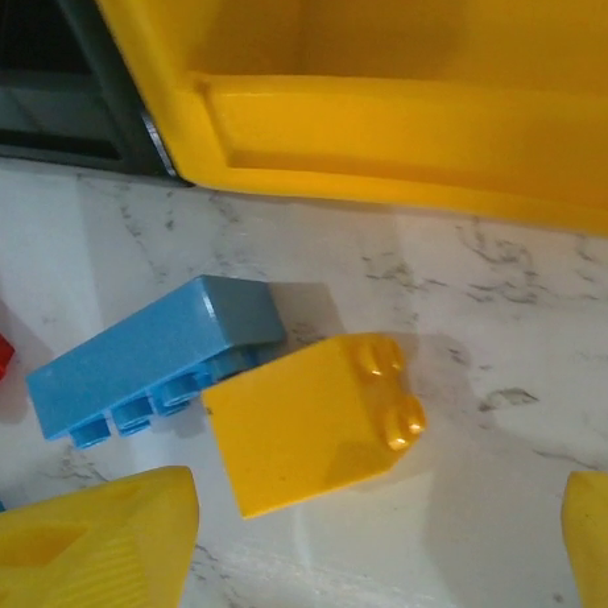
Query: If a robot asked for the item further right, in the camera's view, chose wrongly, which did it take, the yellow lego near (319, 420) or the small blue brick near (211, 330)?
Result: the small blue brick
Query: Rotate this picture by 180°. Which side is the yellow lego near (319, 420) on relative to the small blue brick near (211, 330), right or left?
Result: left
